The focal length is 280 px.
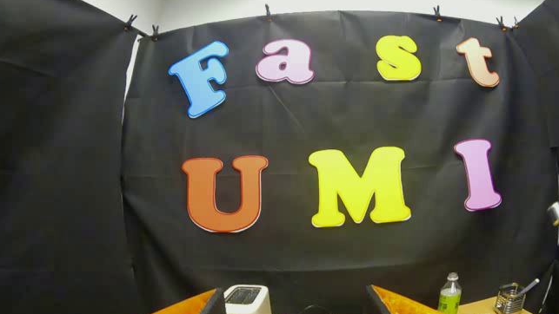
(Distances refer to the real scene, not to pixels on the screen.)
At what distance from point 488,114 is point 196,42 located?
1.240m

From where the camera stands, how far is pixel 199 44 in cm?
108.6

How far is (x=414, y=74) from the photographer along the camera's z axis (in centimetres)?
95.2

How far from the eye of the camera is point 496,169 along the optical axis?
783mm

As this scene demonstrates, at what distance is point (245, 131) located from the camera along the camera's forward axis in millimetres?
987

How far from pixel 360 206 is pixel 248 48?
823 millimetres

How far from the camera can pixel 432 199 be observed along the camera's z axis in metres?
0.832

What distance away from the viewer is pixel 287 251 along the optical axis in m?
0.873

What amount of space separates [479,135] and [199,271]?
1.160 meters

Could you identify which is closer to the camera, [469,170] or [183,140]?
[469,170]

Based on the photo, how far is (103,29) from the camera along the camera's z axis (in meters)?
0.891

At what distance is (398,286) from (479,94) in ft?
2.903

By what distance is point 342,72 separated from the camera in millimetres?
992

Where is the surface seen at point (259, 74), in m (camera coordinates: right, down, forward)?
(-0.080, -0.363, 1.025)

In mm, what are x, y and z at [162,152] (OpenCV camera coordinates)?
(-444, -25, 985)

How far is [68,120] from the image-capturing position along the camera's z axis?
0.751 m

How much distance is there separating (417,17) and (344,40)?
0.407 m

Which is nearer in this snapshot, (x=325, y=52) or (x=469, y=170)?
(x=469, y=170)

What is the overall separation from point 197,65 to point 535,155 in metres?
1.419

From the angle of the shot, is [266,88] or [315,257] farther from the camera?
[266,88]

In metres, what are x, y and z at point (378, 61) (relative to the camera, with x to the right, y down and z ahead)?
(0.379, -0.434, 0.981)
